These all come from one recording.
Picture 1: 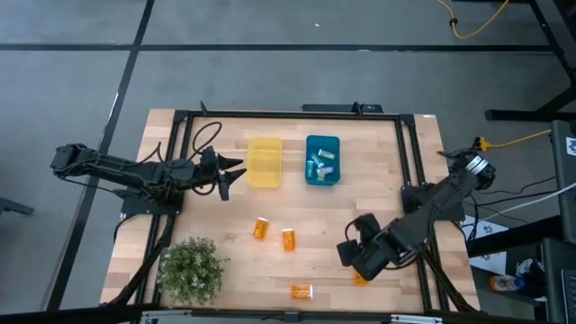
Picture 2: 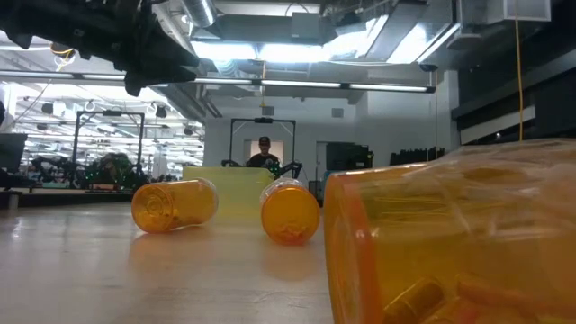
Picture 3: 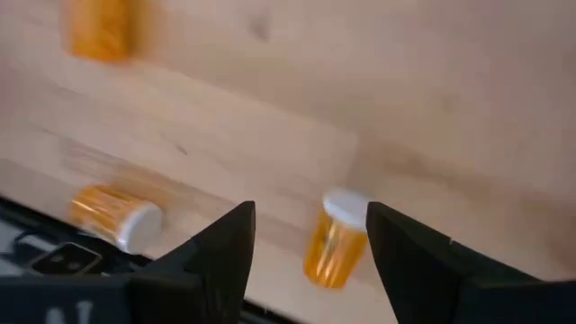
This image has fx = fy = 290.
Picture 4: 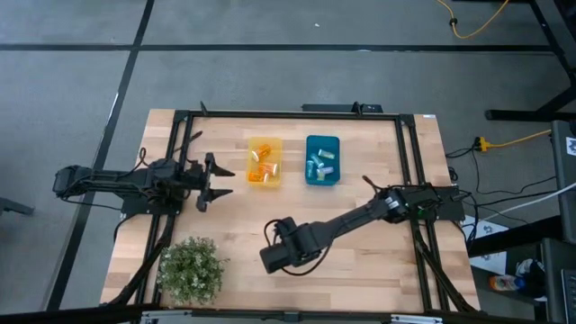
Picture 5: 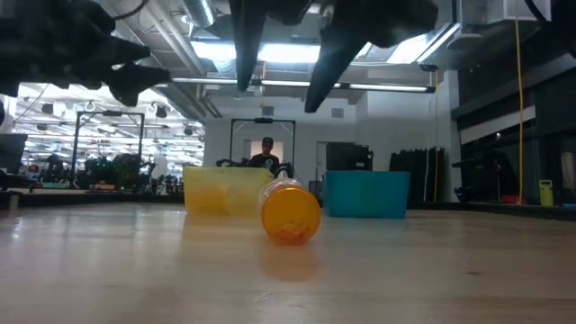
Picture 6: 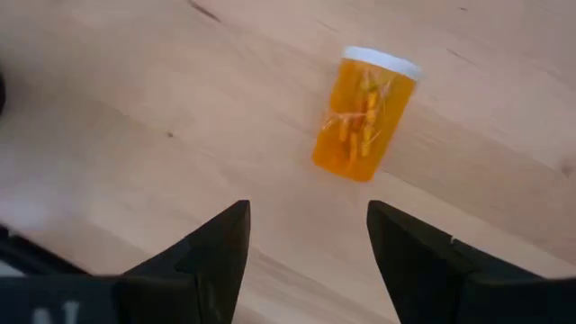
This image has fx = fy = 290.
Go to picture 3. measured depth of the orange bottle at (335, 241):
21.7 cm
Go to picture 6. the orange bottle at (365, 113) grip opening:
3.9 cm
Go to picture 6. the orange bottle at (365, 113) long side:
7.0 cm
